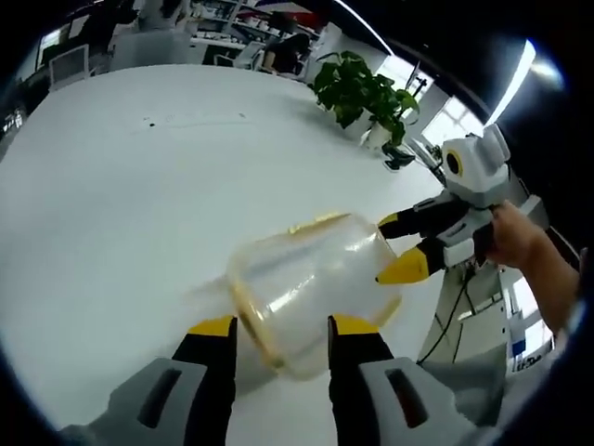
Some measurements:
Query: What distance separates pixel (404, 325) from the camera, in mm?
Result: Close to 242 mm.
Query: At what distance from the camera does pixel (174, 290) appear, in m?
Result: It's roughly 0.154 m from the lens.
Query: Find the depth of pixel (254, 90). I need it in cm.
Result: The depth is 53.5 cm.
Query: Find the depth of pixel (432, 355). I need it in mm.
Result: That's 1198 mm.
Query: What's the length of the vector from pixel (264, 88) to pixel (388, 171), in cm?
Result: Best guess: 52.4 cm.
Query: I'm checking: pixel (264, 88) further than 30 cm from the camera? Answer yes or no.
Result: yes
